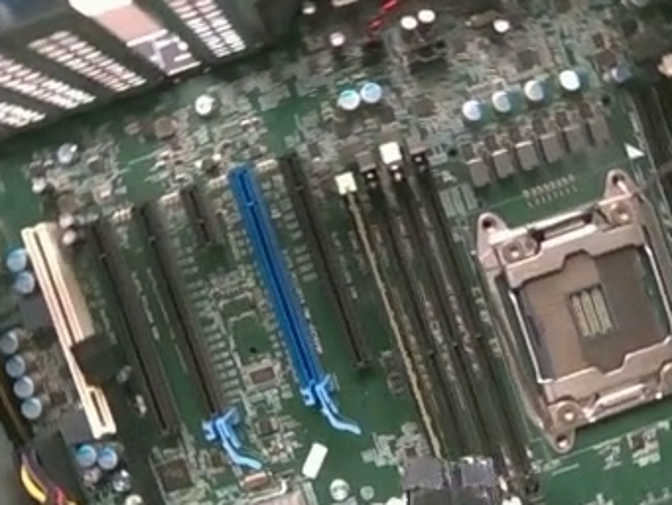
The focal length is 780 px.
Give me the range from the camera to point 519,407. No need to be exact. 13 inches.
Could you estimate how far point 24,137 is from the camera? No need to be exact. 13 inches.
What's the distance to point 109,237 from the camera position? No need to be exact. 13 inches.
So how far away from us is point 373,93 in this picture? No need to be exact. 12 inches.
